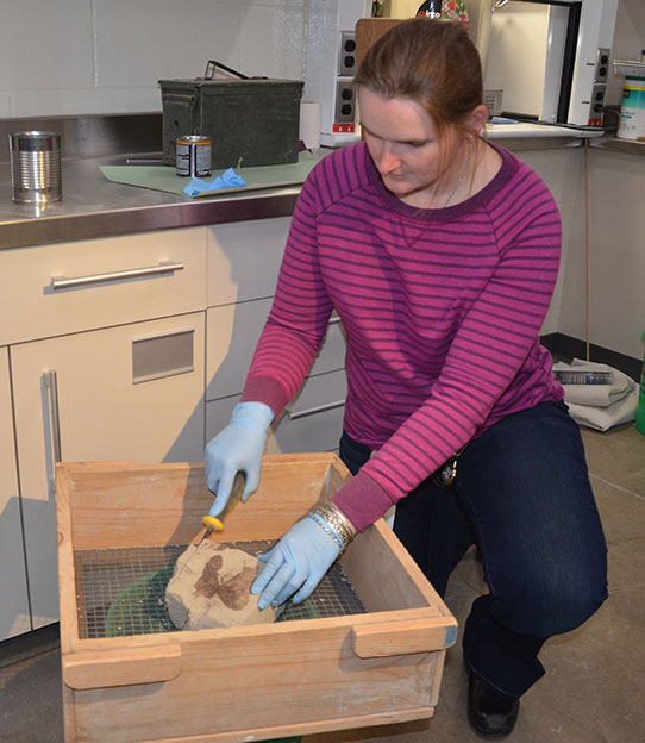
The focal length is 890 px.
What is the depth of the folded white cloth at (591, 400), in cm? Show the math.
Edges: (561, 387), (639, 387)
Real span ≈ 24.5 cm
Span in pixels = 639 - 561 = 78 px
Distance from the camera = focal length × real span / span in pixels = 890 × 24.5 / 78 = 279.6 cm
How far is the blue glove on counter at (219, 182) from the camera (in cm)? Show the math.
Edges: (183, 192), (241, 176)
Real span ≈ 11.6 cm
Span in pixels = √((241 - 183)² + (192 - 176)²) = 60 px
Distance from the camera = focal length × real span / span in pixels = 890 × 11.6 / 60 = 172.1 cm
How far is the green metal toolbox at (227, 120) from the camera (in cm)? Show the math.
Edges: (161, 125), (299, 117)
Real span ≈ 30.9 cm
Span in pixels = √((299 - 161)² + (125 - 117)²) = 138 px
Distance from the camera = focal length × real span / span in pixels = 890 × 30.9 / 138 = 199.3 cm
